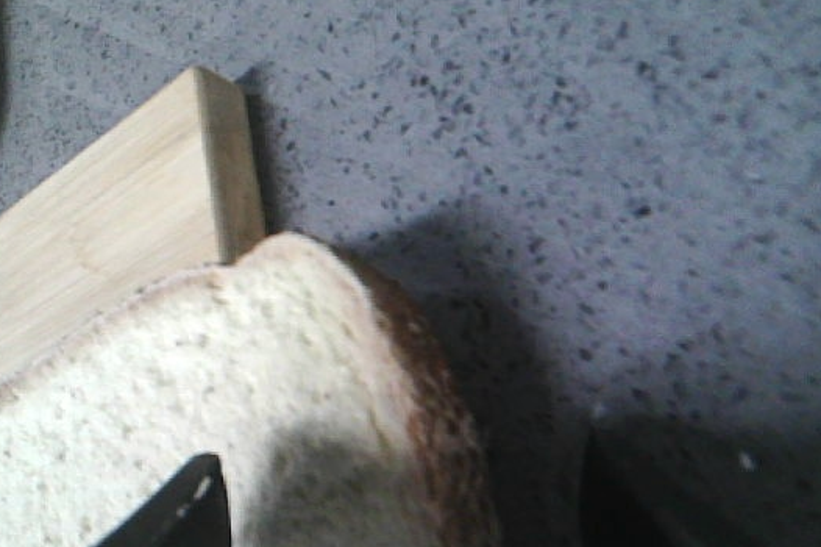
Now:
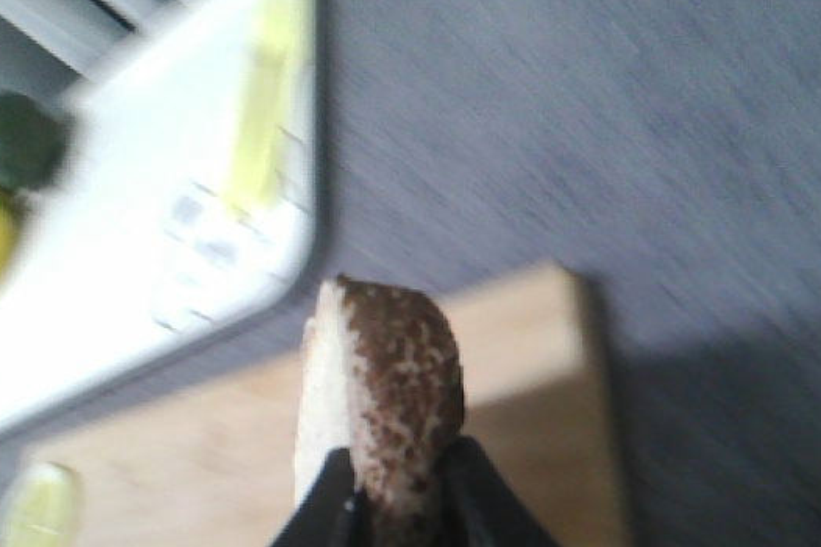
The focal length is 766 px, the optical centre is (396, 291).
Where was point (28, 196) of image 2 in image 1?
out of view
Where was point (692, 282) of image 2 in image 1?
[348, 52]
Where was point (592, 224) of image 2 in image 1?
[248, 10]
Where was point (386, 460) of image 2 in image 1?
moved
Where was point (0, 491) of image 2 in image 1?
out of view
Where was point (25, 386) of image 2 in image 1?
out of view
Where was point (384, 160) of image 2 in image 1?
out of view
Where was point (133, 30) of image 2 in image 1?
out of view
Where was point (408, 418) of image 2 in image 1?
moved
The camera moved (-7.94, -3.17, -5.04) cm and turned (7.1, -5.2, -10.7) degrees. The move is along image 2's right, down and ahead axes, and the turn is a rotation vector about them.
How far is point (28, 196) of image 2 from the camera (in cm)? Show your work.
In image 1: out of view, so can't triangulate
Depth ≈ 60.2 cm
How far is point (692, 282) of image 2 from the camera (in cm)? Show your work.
In image 1: (348, 52)
Lens distortion: small
Corrected for the turn = (348, 52) rotated by (-7.1, 5.2, 10.7) degrees = (453, 154)
Disparity in x = 453 − 692 = -239 px
Pixels from centre = 453 − 396 = 57 px
Depth = (focal length × move right − pixels from centre × move ahead) ÷ disparity = (766 × (-7.94) − 57 × (-5.04)) ÷ (-239) = (-6082.04 − (-287.28)) ÷ (-239) = -5794.76 ÷ (-239) = 24.2 cm
